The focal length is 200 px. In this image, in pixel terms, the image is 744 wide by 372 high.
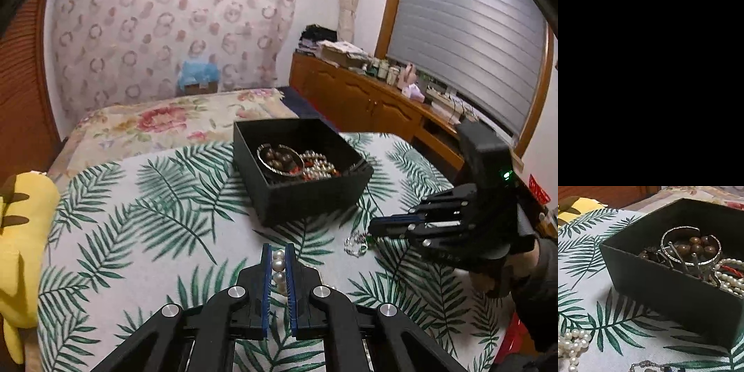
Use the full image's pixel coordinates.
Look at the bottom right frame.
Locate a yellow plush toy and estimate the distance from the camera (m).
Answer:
(559,212), 0.662 m

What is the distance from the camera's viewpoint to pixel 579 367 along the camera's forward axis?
0.482ft

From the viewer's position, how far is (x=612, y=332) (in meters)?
0.169

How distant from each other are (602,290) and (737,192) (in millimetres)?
2026

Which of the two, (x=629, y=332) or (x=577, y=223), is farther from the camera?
(x=577, y=223)

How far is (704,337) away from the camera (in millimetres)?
149

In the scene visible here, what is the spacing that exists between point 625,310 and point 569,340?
0.192ft

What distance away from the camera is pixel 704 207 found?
0.219m

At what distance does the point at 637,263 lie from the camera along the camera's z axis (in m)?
0.149

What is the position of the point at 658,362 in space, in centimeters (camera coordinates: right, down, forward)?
(0.5, 6.0, 14.0)

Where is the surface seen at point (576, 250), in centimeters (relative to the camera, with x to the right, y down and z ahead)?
(-11.5, -4.8, 30.0)

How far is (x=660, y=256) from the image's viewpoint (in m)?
0.194

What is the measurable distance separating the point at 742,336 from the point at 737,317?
4.5 centimetres

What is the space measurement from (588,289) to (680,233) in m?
0.117

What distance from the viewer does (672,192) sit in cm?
122.9

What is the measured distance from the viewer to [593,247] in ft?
0.963

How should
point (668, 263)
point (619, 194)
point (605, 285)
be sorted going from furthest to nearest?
point (619, 194), point (605, 285), point (668, 263)

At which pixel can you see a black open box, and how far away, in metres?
(685, 298), 0.136 metres

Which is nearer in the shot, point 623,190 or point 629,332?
point 629,332
